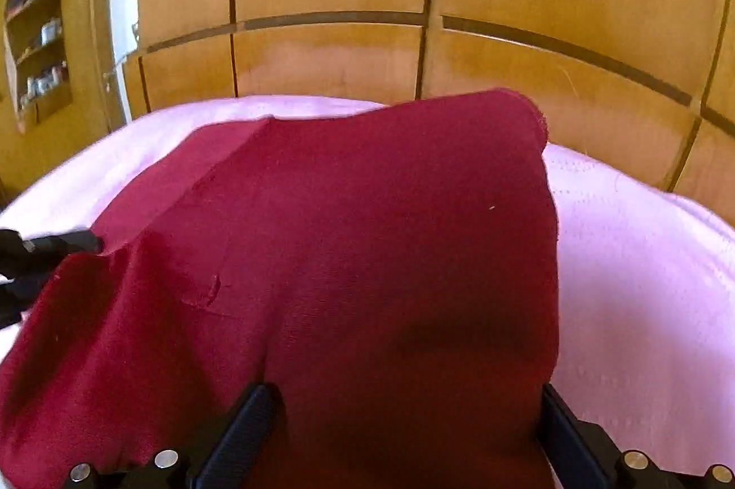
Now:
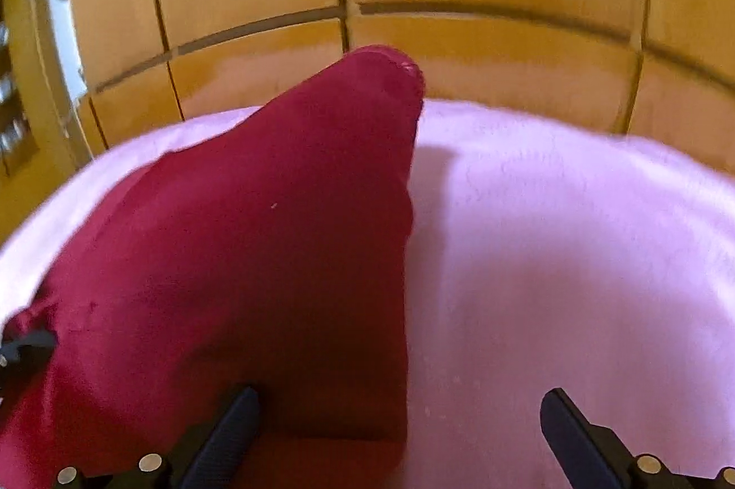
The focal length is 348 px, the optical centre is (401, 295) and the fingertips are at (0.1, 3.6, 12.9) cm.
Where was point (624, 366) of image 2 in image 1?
[676, 414]
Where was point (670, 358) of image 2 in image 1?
[711, 410]
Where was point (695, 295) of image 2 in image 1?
[731, 353]
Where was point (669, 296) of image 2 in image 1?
[712, 352]
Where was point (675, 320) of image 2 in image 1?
[716, 375]
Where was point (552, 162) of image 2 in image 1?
[615, 210]
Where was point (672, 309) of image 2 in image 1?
[714, 364]
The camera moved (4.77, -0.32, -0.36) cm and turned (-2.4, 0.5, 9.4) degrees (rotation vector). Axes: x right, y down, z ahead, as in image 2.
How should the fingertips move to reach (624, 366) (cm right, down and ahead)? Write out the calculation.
In image 1: (676, 414)
Lens distortion: too large to triangulate
Depth by eye: about 14.5 cm
Right of the camera: about 11.2 cm
Down from the camera: about 3.6 cm
Offset = (right, down, depth) - fingertips = (11.2, 3.6, 14.5) - (0.1, 3.6, 12.9) = (11.1, 0.0, 1.6) cm
Is that point where the fingertips would close? no
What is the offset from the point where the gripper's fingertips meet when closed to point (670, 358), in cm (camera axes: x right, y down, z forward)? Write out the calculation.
In image 1: (711, 410)
Lens distortion: too large to triangulate
Depth by eye: about 14.2 cm
Right of the camera: about 14.4 cm
Down from the camera: about 3.4 cm
Offset = (right, down, depth) - fingertips = (14.4, 3.4, 14.2) - (0.1, 3.6, 12.9) = (14.3, -0.2, 1.3) cm
Is that point where the fingertips would close? no
